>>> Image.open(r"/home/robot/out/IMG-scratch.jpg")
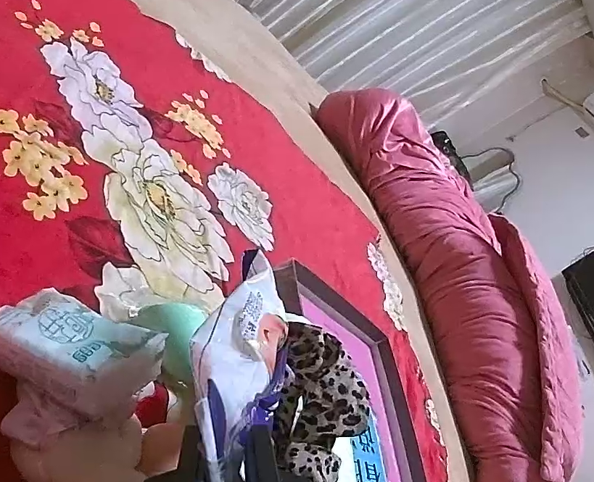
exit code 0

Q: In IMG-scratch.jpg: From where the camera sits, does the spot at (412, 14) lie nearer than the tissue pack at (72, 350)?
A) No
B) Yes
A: A
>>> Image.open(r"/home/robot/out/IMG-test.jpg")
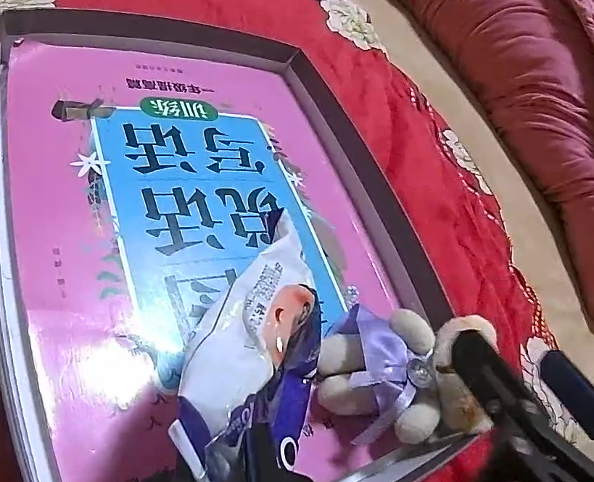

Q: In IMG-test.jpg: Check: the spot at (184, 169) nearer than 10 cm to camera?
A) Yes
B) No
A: B
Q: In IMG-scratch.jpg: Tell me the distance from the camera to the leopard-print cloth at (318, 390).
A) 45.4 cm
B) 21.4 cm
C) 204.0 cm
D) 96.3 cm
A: B
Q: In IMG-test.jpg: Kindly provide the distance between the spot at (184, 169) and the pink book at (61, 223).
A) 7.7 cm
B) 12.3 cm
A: A
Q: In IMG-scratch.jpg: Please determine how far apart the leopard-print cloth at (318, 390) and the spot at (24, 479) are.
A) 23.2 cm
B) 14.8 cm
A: B
